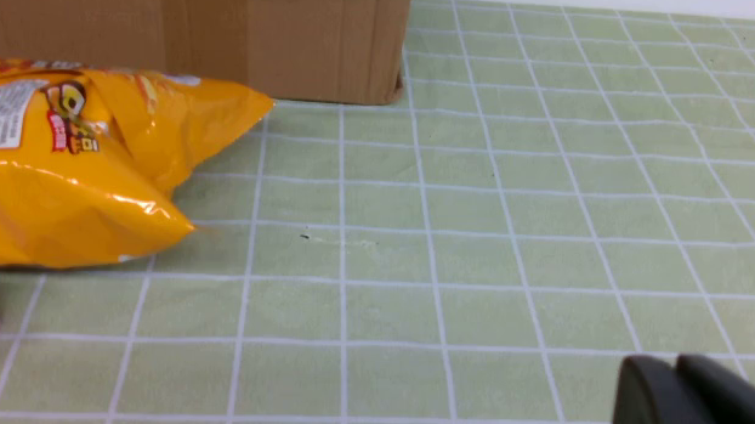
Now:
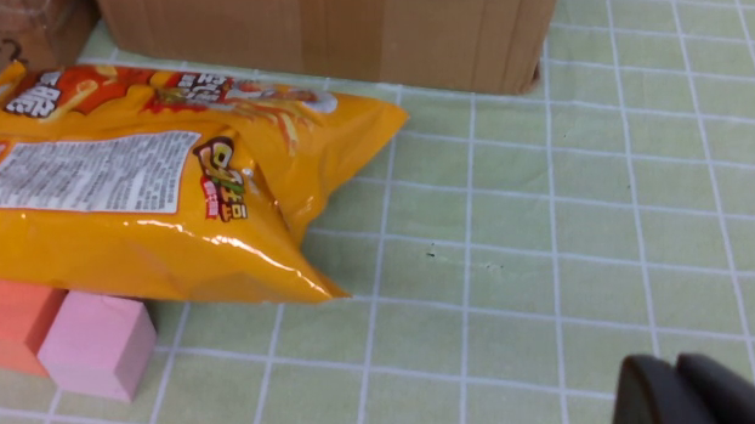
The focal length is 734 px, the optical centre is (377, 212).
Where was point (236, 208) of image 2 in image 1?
[86, 141]
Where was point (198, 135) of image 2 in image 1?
[46, 82]
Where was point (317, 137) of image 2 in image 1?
[178, 103]
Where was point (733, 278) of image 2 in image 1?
[596, 244]
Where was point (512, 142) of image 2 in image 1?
[381, 142]
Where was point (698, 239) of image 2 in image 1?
[561, 214]
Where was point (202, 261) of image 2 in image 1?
[48, 201]
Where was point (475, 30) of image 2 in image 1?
[336, 34]
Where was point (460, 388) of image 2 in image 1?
[340, 352]
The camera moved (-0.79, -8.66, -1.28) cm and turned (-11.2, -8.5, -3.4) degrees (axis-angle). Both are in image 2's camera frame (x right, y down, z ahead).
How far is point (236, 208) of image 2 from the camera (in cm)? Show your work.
Match in image 1: (86, 141)
Lens distortion: small
Corrected for the turn = (86, 141) rotated by (11.2, 8.5, 3.4) degrees = (206, -16)
Shift in y = -16 - 208 = -224 px
Pixels from centre = -16 - 212 = -228 px
Depth = (focal length * move down - pixels from centre * move ahead) / shift = (734 * (-8.66) - (-228) * (-1.28)) / (-224) = (-6356.44 - 291.84) / (-224) = -6648.28 / (-224) = 29.7 cm
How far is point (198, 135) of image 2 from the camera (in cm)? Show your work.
Match in image 1: (46, 82)
Lens distortion: small
Corrected for the turn = (46, 82) rotated by (11.2, 8.5, 3.4) degrees = (168, -79)
Shift in y = -79 - 135 = -214 px
Pixels from centre = -79 - 212 = -291 px
Depth = (focal length * move down - pixels from centre * move ahead) / shift = (734 * (-8.66) - (-291) * (-1.28)) / (-214) = (-6356.44 - 372.48) / (-214) = -6728.92 / (-214) = 31.4 cm
